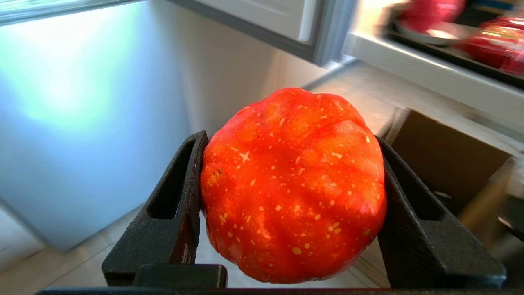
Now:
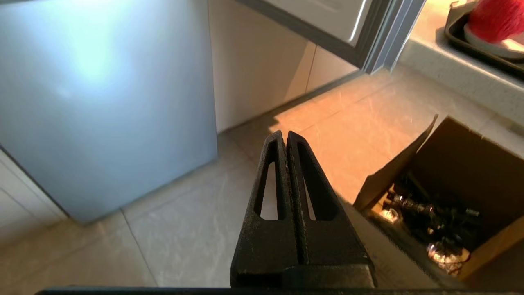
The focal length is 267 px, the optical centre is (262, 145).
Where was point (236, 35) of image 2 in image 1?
[204, 49]
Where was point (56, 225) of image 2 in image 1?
[34, 256]
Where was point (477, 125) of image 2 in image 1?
[439, 116]
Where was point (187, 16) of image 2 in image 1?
[154, 33]
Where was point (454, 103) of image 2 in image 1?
[416, 99]
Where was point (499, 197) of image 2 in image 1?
[462, 176]
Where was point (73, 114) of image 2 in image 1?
[47, 136]
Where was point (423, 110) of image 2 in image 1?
[390, 106]
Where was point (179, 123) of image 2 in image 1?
[155, 137]
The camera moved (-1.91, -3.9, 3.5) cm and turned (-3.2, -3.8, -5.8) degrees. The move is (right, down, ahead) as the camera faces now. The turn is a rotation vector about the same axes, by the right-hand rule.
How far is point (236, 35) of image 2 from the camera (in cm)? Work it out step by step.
In image 1: (204, 49)
Lens distortion: small
Without the rotation = (204, 49) rotated by (3.2, 3.8, 5.8) degrees = (232, 28)
Parallax in y = 28 - 35 = -7 px, too small to triangulate
Depth by eye: about 95.7 cm
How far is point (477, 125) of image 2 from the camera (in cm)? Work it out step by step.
In image 1: (439, 116)
Lens distortion: small
Without the rotation = (439, 116) rotated by (3.2, 3.8, 5.8) degrees = (470, 119)
Parallax in x = 470 - 477 = -7 px, too small to triangulate
Depth by eye: about 160.9 cm
